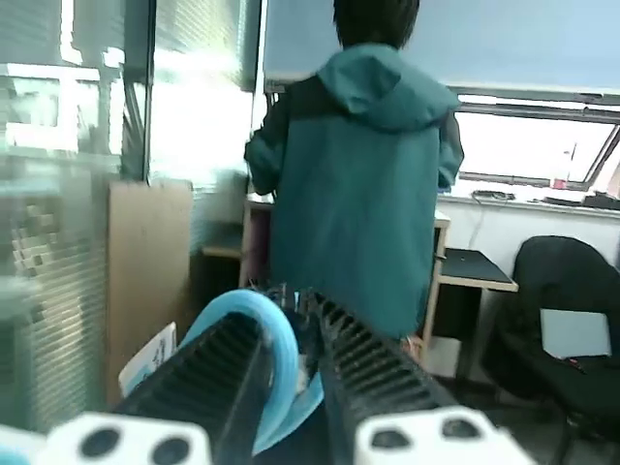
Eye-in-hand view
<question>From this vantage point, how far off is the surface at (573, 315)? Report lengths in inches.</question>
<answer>62.3 in, roughly.</answer>
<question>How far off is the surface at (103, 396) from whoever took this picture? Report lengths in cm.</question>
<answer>Somewhere near 125.5 cm.</answer>
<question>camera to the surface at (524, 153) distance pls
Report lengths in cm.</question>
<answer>It's about 207.2 cm away.</answer>
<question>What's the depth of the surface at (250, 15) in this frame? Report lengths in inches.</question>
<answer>Looks like 71.2 in.</answer>
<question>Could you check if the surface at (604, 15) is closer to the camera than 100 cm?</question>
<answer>No</answer>
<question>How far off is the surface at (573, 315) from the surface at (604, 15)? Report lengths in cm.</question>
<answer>It comes to 122.8 cm.</answer>
